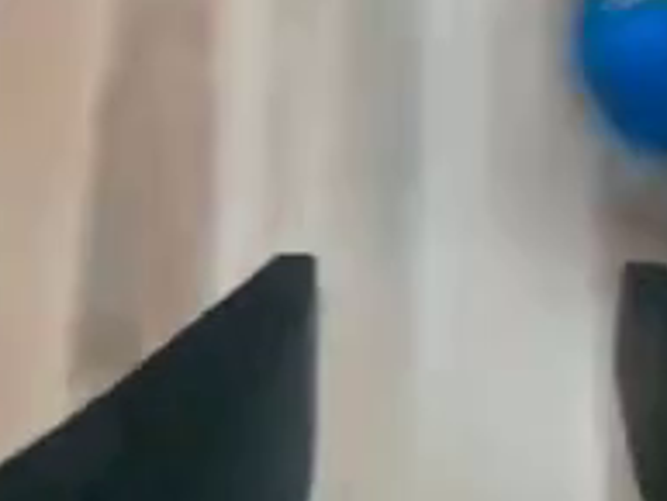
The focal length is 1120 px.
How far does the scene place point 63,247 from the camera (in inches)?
11.81

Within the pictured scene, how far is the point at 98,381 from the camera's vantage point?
11.37 inches

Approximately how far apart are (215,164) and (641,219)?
4.29 inches

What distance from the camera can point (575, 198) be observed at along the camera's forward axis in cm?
27.3

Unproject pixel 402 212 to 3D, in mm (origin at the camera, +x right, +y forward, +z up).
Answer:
(17, 282, 10)

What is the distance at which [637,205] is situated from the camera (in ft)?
0.875

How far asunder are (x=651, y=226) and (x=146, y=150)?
13.2cm

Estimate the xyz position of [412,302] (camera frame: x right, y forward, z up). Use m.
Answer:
(0.019, 0.276, -0.012)

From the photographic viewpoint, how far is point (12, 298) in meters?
0.299

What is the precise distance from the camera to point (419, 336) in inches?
10.76

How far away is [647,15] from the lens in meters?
0.250

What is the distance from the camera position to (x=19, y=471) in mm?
68

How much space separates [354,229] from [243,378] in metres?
0.206

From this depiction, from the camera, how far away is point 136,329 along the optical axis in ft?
0.951

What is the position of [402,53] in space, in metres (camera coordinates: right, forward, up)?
(0.018, 0.293, 0.052)
